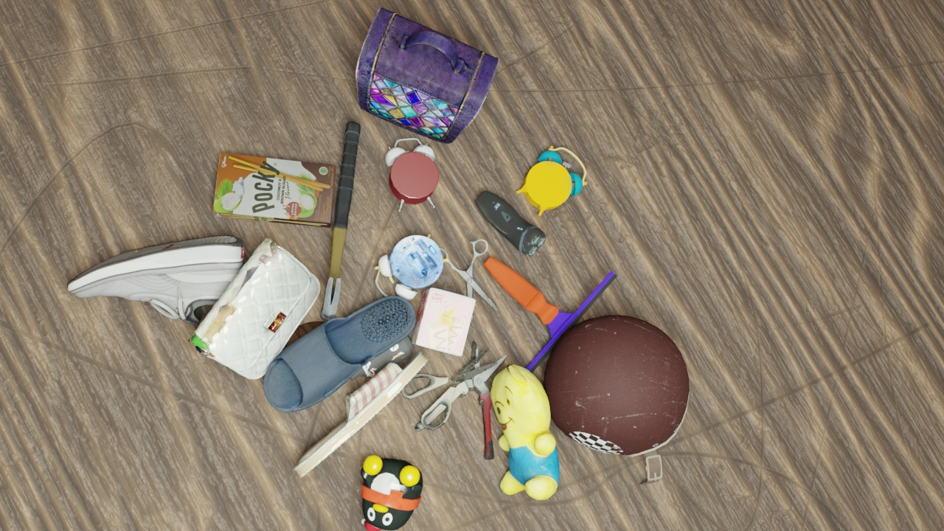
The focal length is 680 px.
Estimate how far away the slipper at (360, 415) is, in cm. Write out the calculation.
Edge pixels: (296, 473), (426, 358)
Real size across the view ≈ 26.9 cm
Apparent size = √((426 - 296)² + (473 - 358)²) = 174 px
Distance = focal length × real size / apparent size = 680 × 26.9 / 174 = 105.1 cm
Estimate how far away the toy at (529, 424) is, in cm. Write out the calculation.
Edge pixels: (518, 365), (531, 498)
Real size across the view ≈ 21.0 cm
Apparent size = √((531 - 518)² + (498 - 365)²) = 134 px
Distance = focal length × real size / apparent size = 680 × 21.0 / 134 = 106.6 cm
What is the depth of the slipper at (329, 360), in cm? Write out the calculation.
Edge pixels: (264, 394), (413, 308)
Real size across the view ≈ 26.3 cm
Apparent size = √((413 - 264)² + (394 - 308)²) = 172 px
Distance = focal length × real size / apparent size = 680 × 26.3 / 172 = 104.0 cm
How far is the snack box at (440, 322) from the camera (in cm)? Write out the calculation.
Edge pixels: (451, 292), (435, 350)
Real size across the view ≈ 9.9 cm
Apparent size = √((451 - 435)² + (350 - 292)²) = 60 px
Distance = focal length × real size / apparent size = 680 × 9.9 / 60 = 112.2 cm
